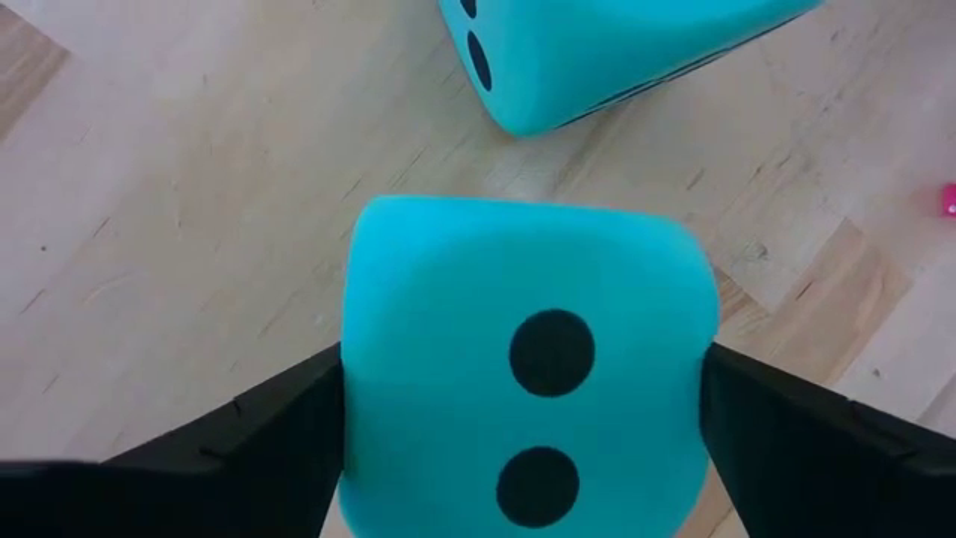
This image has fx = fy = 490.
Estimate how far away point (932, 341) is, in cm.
20.0
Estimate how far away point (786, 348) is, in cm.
19.1
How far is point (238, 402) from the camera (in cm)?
7.4
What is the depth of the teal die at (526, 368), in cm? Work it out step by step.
Actual size ≈ 7.0 cm
Opposite edges: (343, 367), (699, 370)
Apparent size = √((699 − 343)² + (370 − 367)²) = 356 px
Depth = focal length × actual size ÷ apparent size = 490 × 7.0 ÷ 356 = 9.6 cm
